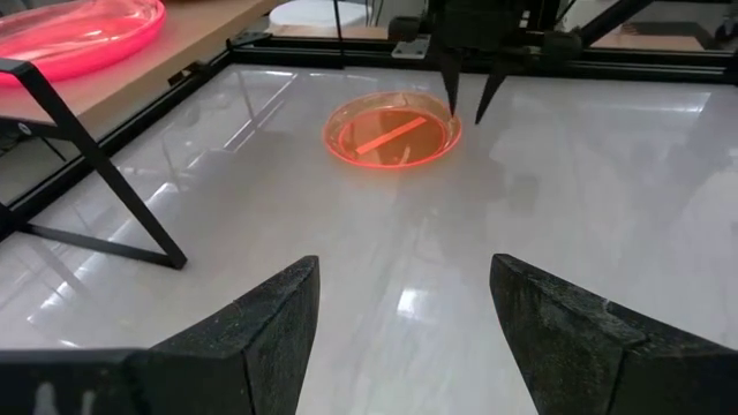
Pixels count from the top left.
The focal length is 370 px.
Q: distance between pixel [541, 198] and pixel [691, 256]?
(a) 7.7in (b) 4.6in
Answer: (b)
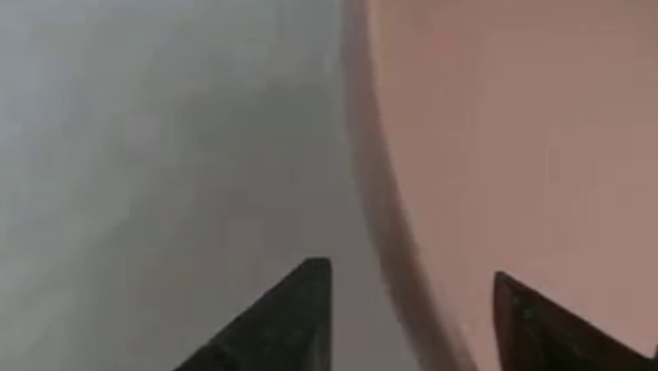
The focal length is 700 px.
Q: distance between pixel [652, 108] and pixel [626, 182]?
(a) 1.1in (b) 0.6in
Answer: (a)
